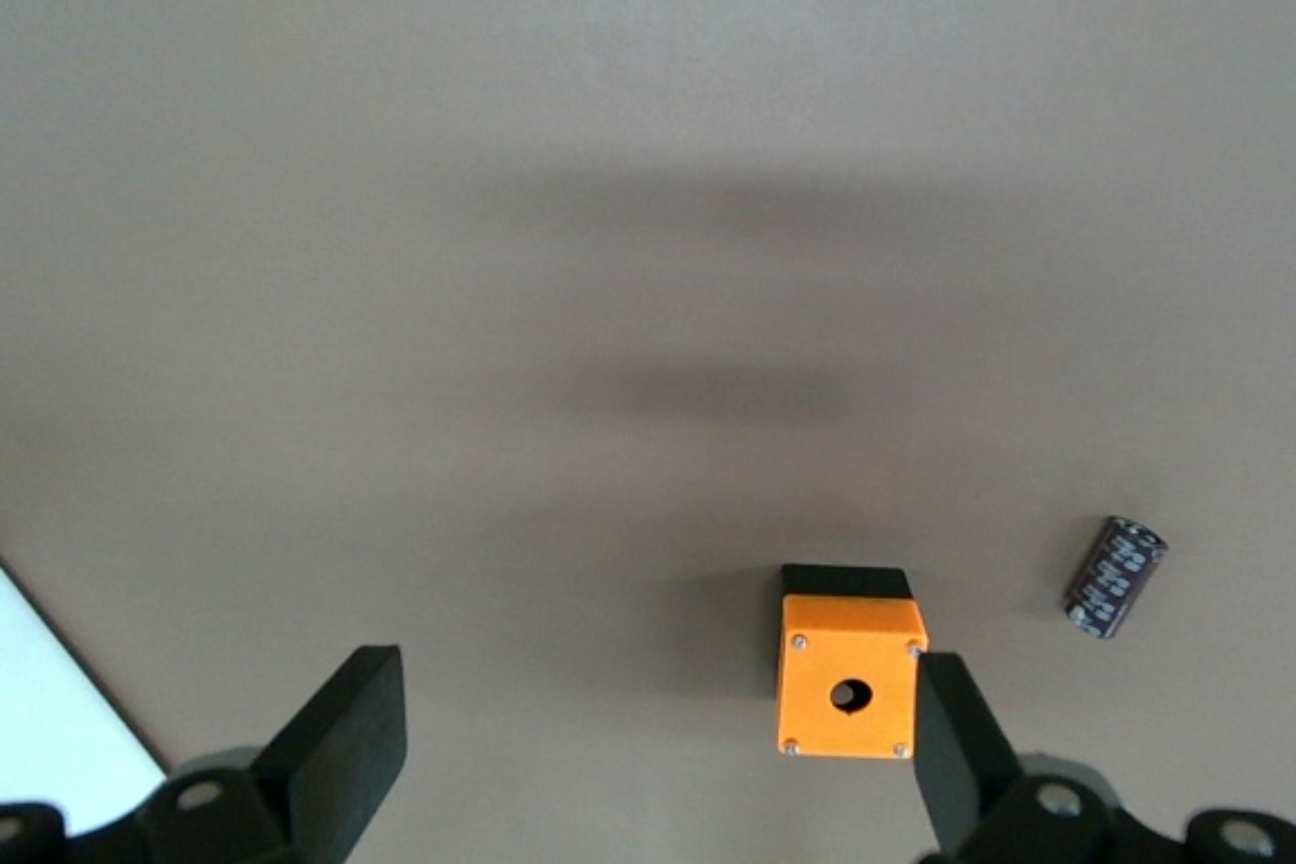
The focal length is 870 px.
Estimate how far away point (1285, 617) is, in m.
0.499
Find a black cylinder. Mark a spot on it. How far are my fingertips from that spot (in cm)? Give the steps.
Where the fingertips would meet: at (668, 673), depth ≈ 16.4 cm
Black cylinder: at (1112, 579), depth ≈ 46.7 cm
Ahead = object depth - fingertip depth = 46.7 - 16.4 = 30.3 cm
Right of the fingertips ≈ 21.9 cm
Down from the fingertips ≈ 6.0 cm
Distance = √(ahead² + right² + down²) = √(30.3² + 21.9² + 6.0²) = 37.9 cm
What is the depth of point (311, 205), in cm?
43.4
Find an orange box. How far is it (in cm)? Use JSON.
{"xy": [849, 685], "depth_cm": 46.0}
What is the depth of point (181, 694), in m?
0.530
